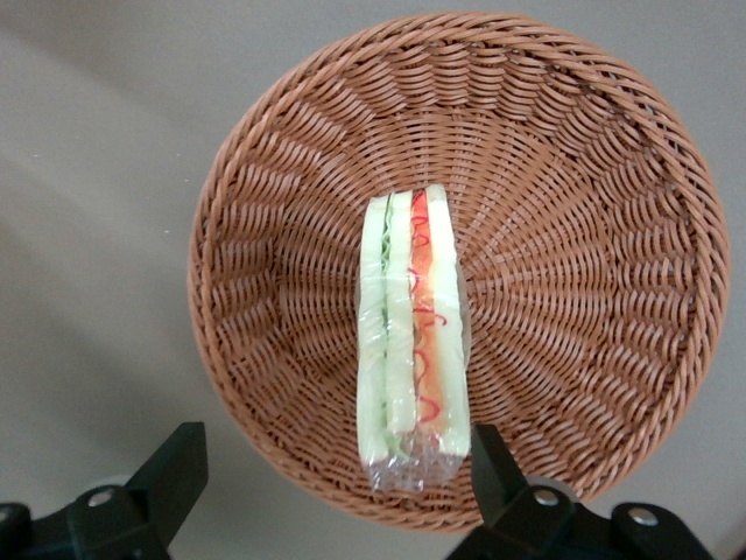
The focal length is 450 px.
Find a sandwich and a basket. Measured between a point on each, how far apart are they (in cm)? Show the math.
Sandwich: pixel (414, 338), depth: about 20.9 cm
Basket: pixel (583, 233), depth: about 27.6 cm
Gap in the image plane: about 12.3 cm
Depth gap = 27.6 - 20.9 = 6.7 cm
Total distance = sqrt(gap in the image plane^2 + depth gap^2) = sqrt(12.3^2 + 6.7^2) = 14.0 cm
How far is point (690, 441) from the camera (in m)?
0.30
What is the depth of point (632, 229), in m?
0.26
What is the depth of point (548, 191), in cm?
27.1
